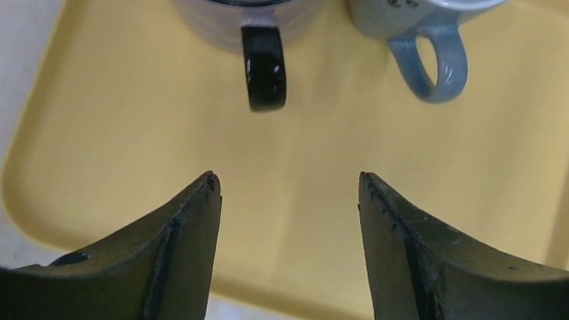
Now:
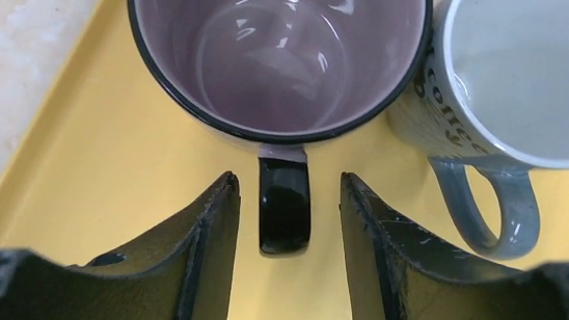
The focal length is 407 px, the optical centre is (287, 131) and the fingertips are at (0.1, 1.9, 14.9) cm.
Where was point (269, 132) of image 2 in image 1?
out of view
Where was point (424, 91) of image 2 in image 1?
out of view
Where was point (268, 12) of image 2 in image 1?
out of view
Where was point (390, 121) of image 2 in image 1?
[350, 11]
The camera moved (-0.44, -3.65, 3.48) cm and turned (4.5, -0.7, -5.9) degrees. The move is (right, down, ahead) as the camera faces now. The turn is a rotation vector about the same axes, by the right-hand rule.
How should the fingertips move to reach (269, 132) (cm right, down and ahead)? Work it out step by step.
Same point in image 1: out of view, so can't triangulate
Estimated depth ≈ 11.1 cm
Right of the camera = (x − centre x) × depth ÷ focal length = (269 − 287) × 11.1 ÷ 407 = -0.5 cm
Down from the camera = (y − centre y) × depth ÷ focal length = (132 − 131) × 11.1 ÷ 407 = 0.0 cm
From the fingertips = (right, down, depth) − fingertips = (-0.5, 0.0, 11.1) − (0.1, 1.9, 14.9) = (-0.6, -1.9, -3.8) cm
Would closing now pinch that exact spot? no
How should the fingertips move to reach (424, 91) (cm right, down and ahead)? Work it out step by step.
Same point in image 1: out of view, so can't triangulate
Estimated depth ≈ 13.2 cm
Right of the camera = (x − centre x) × depth ÷ focal length = (424 − 287) × 13.2 ÷ 407 = 4.4 cm
Down from the camera = (y − centre y) × depth ÷ focal length = (91 − 131) × 13.2 ÷ 407 = -1.3 cm
From the fingertips = (right, down, depth) − fingertips = (4.4, -1.3, 13.2) − (0.1, 1.9, 14.9) = (4.3, -3.2, -1.7) cm
Would closing now pinch that exact spot? no
